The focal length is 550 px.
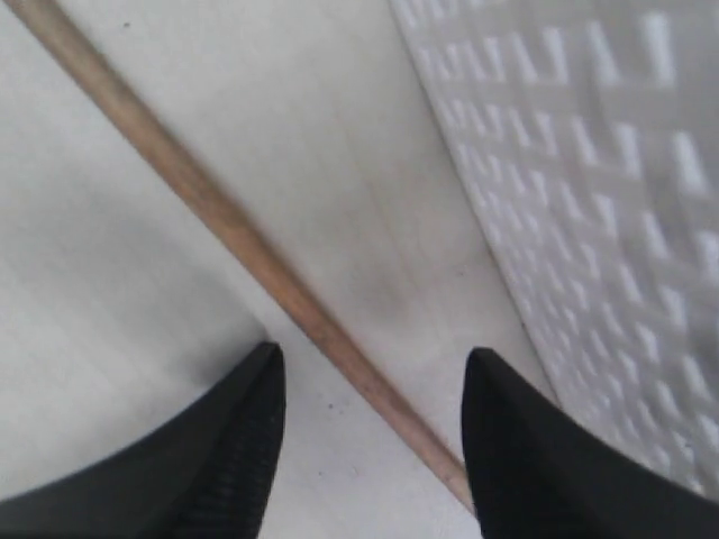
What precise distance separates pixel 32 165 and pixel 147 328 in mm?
36

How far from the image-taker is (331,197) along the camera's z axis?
11.1cm

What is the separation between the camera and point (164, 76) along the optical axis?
0.097 metres

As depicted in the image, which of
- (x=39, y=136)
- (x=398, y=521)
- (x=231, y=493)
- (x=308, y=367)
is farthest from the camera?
(x=398, y=521)

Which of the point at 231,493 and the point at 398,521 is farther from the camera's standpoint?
the point at 398,521

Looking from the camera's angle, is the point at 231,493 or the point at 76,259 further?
the point at 76,259

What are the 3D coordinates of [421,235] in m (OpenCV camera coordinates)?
(0.014, -0.003, 0.118)

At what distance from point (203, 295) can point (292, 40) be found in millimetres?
52

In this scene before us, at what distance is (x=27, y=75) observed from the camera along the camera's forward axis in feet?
0.303

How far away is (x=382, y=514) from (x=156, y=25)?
0.122 meters

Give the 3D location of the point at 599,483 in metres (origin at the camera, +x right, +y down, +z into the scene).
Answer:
(0.029, 0.029, 0.068)

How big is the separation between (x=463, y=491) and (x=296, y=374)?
5.9 cm

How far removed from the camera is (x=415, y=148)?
0.366 feet

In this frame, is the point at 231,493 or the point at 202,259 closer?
the point at 231,493

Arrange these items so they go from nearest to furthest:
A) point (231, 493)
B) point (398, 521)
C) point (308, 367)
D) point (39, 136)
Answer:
point (231, 493), point (39, 136), point (308, 367), point (398, 521)

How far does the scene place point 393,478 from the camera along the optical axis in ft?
0.452

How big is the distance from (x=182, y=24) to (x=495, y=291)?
8.4cm

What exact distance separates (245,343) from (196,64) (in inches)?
2.20

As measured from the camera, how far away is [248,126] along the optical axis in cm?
10.3

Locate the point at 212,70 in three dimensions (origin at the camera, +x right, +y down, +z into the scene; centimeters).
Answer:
(-2.6, -3.1, 9.8)

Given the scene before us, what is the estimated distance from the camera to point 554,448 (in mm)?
77

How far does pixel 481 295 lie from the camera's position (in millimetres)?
126

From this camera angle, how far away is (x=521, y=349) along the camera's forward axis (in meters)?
0.134
